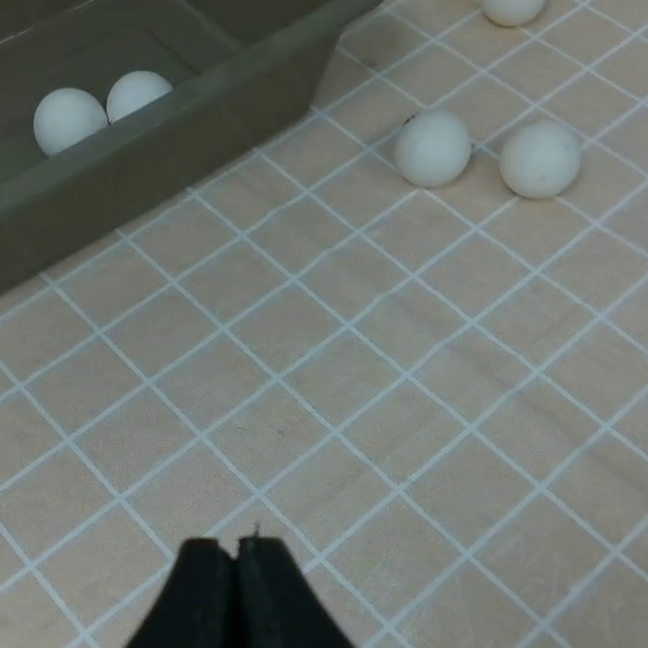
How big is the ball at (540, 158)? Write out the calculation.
Actual size ~ 3.9 cm
Opposite edges: (540, 121), (540, 198)
Size in the image = 198 - 121 = 77 px
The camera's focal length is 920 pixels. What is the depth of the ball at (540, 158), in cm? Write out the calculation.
Distance from the camera = focal length * actual size / size in the image = 920 * 3.9 / 77 = 46.6 cm
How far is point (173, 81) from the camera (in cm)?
55.5
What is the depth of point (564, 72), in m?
0.557
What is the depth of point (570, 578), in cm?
38.6
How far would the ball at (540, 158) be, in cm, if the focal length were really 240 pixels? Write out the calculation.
Distance from the camera = focal length * actual size / size in the image = 240 * 3.9 / 77 = 12.2 cm
